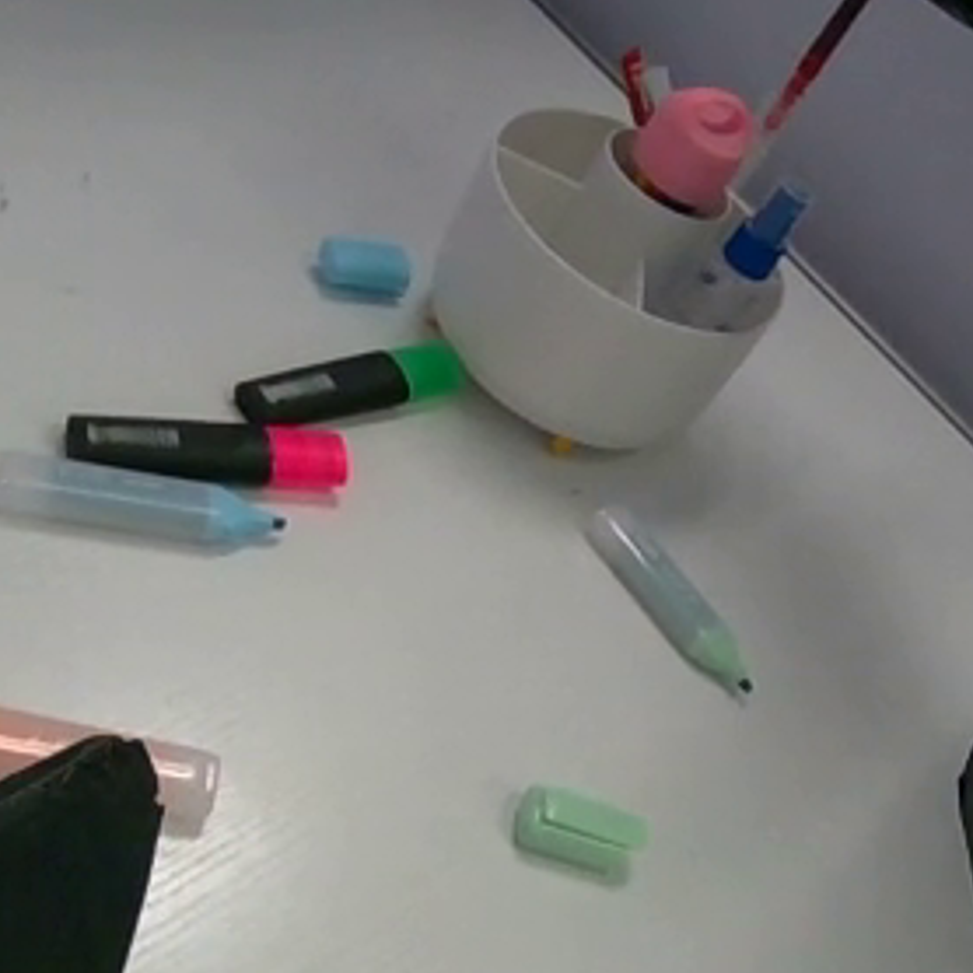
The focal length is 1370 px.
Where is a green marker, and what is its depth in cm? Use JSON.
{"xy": [617, 537], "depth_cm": 60.4}
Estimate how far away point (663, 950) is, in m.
0.49
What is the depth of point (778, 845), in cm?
54.9
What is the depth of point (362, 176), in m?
0.69
